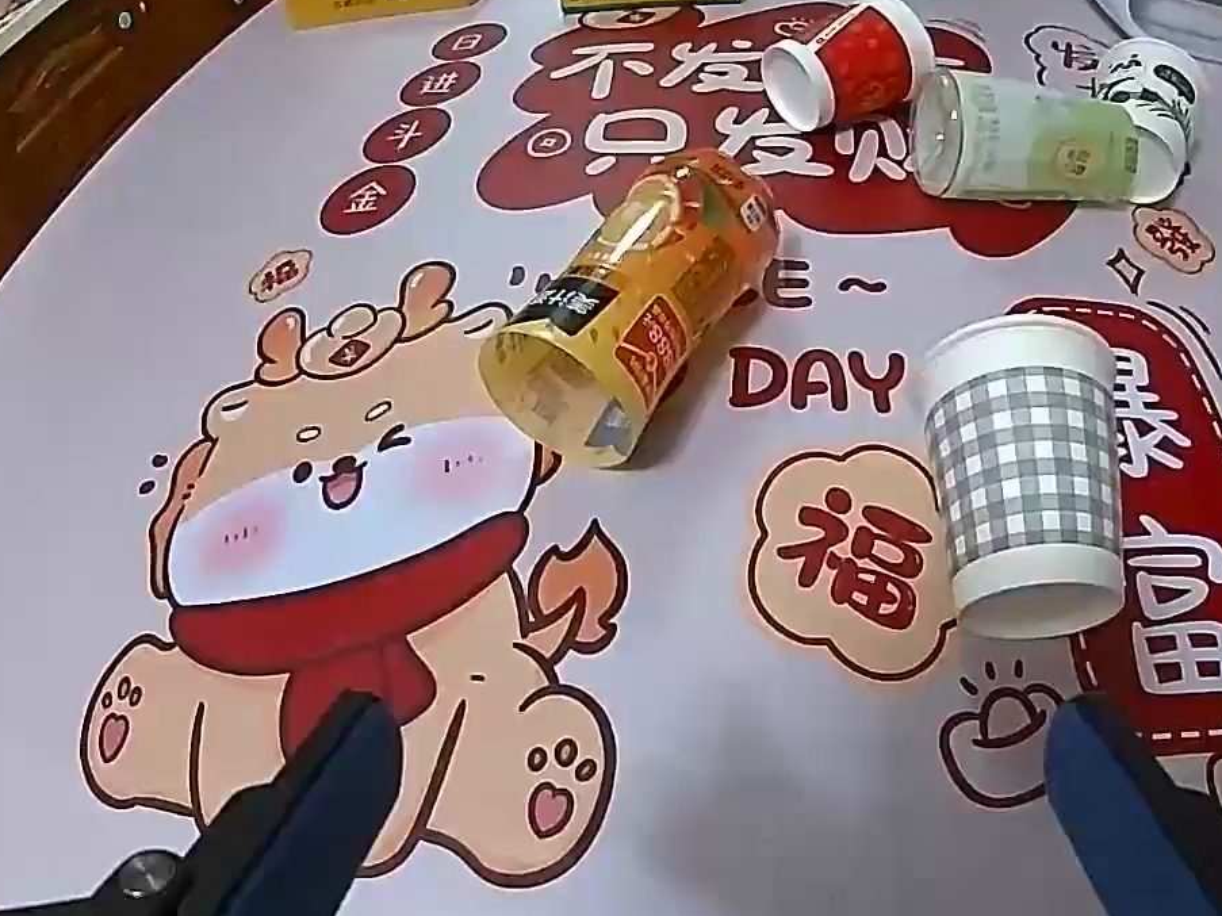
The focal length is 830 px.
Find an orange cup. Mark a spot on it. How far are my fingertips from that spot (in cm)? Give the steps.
Where the fingertips would meet: pixel (711, 693), depth ≈ 13.1 cm
Orange cup: pixel (639, 310), depth ≈ 27.3 cm
Ahead = object depth - fingertip depth = 27.3 - 13.1 = 14.2 cm
Right of the fingertips ≈ -2.4 cm
Down from the fingertips ≈ -9.0 cm
Total distance = √(ahead² + right² + down²) = √(14.2² + (-2.4)² + (-9.0)²) = 17.0 cm
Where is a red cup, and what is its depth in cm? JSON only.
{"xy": [846, 62], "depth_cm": 39.4}
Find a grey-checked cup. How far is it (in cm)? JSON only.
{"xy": [1023, 476], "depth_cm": 22.7}
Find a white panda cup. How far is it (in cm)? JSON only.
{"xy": [1152, 77], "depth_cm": 37.0}
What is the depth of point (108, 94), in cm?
112.8
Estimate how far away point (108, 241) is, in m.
0.421
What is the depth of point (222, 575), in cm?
27.8
